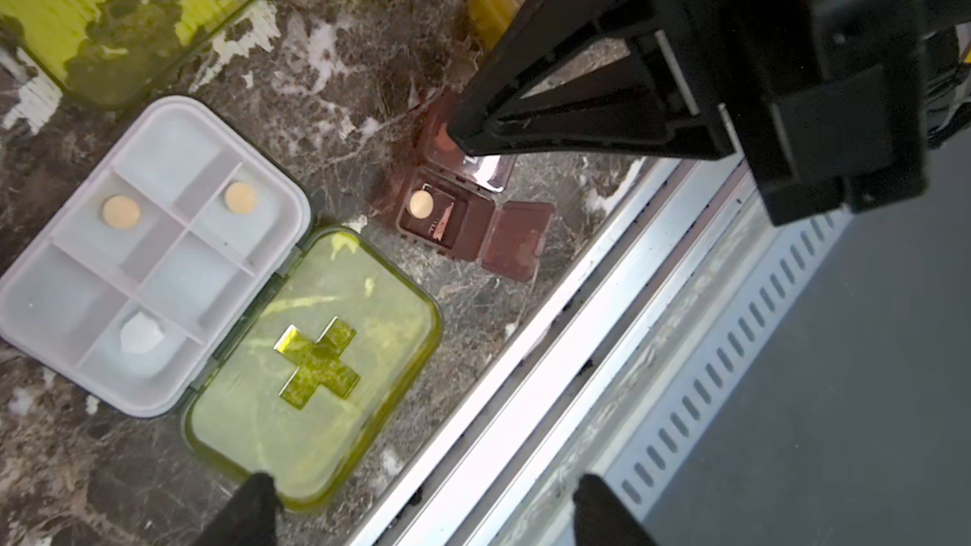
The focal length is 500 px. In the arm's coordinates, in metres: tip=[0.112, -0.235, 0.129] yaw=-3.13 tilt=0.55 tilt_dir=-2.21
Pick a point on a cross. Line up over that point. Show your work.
Cross: pixel (317, 367)
Spot straight below the gripper: (324, 335)
Error right in the image ~ -0.003 m
Error up in the image ~ -0.012 m
Image right, in the arm's axes = (cos(yaw), sin(yaw)) = (cos(-3.13), sin(-3.13)) = (-1.000, -0.012)
Image up, in the arm's axes = (-sin(yaw), cos(yaw)) = (0.012, -1.000)
Move = error right * image right + error up * image up = -0.003 * (-1.000, -0.012) + (-0.012) * (0.012, -1.000) = (0.003, 0.012) m
Goal = tip + move = (0.112, -0.235) + (0.003, 0.012) = (0.115, -0.223) m
Distance to move = sqrt(0.003**2 + 0.012**2) = 0.012 m
Lined up already (within 0.02 m)? 0.012 < 0.02, so yes
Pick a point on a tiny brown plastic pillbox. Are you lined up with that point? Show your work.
Tiny brown plastic pillbox: pixel (444, 224)
Spot straight below the gripper: (324, 335)
Error right in the image ~ 0.046 m
Error up in the image ~ 0.043 m
Image right, in the arm's axes = (cos(yaw), sin(yaw)) = (cos(-3.13), sin(-3.13)) = (-1.000, -0.012)
Image up, in the arm's axes = (-sin(yaw), cos(yaw)) = (0.012, -1.000)
Move = error right * image right + error up * image up = 0.046 * (-1.000, -0.012) + 0.043 * (0.012, -1.000) = (-0.045, -0.044) m
Goal = tip + move = (0.112, -0.235) + (-0.045, -0.044) = (0.067, -0.279) m
Distance to move = sqrt((-0.045)**2 + (-0.044)**2) = 0.063 m
Lined up (within 0.02 m)? 0.063 >= 0.02, so no
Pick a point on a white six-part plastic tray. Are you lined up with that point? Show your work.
White six-part plastic tray: pixel (147, 256)
Spot straight below the gripper: (324, 335)
Error right in the image ~ -0.062 m
Error up in the image ~ 0.036 m
Image right, in the arm's axes = (cos(yaw), sin(yaw)) = (cos(-3.13), sin(-3.13)) = (-1.000, -0.012)
Image up, in the arm's axes = (-sin(yaw), cos(yaw)) = (0.012, -1.000)
Move = error right * image right + error up * image up = -0.062 * (-1.000, -0.012) + 0.036 * (0.012, -1.000) = (0.062, -0.035) m
Goal = tip + move = (0.112, -0.235) + (0.062, -0.035) = (0.174, -0.270) m
Distance to move = sqrt(0.062**2 + (-0.035)**2) = 0.071 m
Lined up (within 0.02 m)? 0.071 >= 0.02, so no
